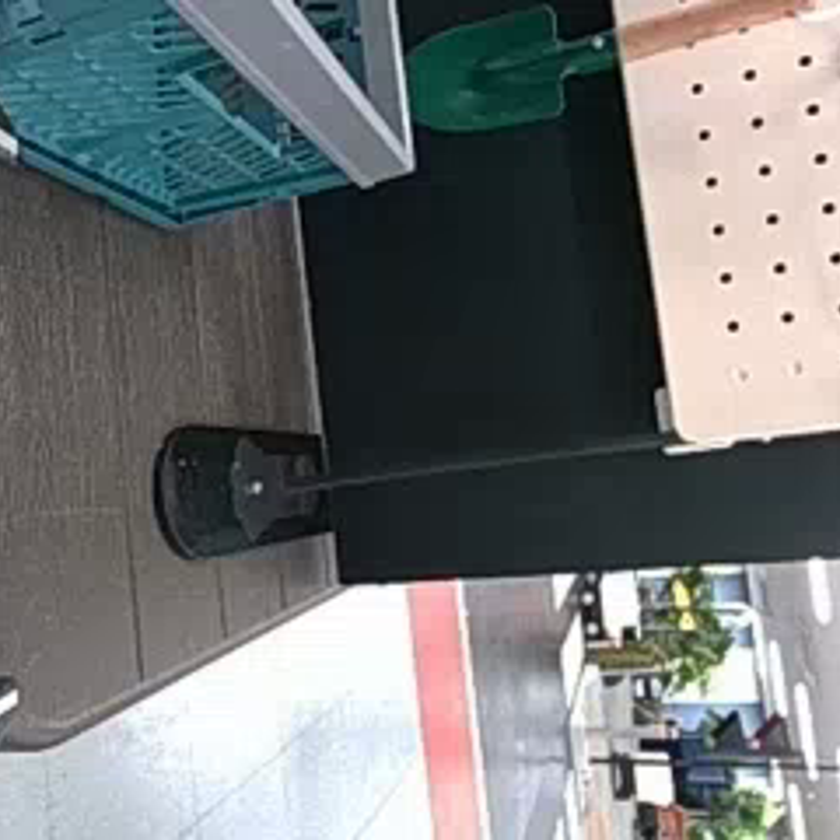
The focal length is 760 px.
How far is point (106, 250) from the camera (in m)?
0.404
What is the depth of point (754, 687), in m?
3.069
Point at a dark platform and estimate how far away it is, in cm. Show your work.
Pixel: (75, 386)
Edges: (100, 211), (125, 704)
Apparent size = √((125 - 100)² + (704 - 211)²) = 494 px
Physical size ≈ 25.4 cm
Distance from the camera = focal length · physical size / apparent size = 760 · 25.4 / 494 = 39.1 cm
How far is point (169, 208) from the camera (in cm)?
44.2
